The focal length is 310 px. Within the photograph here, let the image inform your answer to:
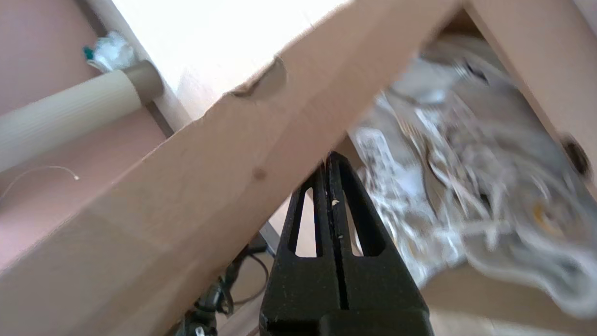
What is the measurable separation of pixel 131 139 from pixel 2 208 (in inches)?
19.91

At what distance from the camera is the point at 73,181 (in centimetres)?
125.1

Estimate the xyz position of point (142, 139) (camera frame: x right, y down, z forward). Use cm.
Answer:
(-69.7, -12.7, 138.9)

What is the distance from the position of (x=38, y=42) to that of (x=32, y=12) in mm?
125

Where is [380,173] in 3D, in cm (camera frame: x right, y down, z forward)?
(10.3, 0.7, 39.3)

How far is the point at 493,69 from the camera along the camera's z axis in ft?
0.913

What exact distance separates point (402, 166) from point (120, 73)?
1108 millimetres

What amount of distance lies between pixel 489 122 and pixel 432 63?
0.270ft

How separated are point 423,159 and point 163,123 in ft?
4.400

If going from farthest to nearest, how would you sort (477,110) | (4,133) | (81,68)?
1. (81,68)
2. (4,133)
3. (477,110)

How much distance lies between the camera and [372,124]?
15.29 inches

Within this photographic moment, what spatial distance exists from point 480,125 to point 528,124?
0.124 feet

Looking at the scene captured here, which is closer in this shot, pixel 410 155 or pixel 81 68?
pixel 410 155

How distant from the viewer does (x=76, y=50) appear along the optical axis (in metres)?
1.349

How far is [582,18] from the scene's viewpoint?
23.5 centimetres

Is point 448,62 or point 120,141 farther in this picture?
point 120,141

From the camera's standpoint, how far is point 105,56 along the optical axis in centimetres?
125.6

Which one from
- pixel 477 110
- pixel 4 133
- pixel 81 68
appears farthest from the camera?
pixel 81 68

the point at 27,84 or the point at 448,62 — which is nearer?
the point at 448,62

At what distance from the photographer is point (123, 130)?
1.357 m

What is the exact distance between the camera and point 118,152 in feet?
4.394

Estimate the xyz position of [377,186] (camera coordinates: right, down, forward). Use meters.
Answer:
(0.101, 0.024, 0.397)

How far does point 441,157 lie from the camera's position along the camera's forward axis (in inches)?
13.15
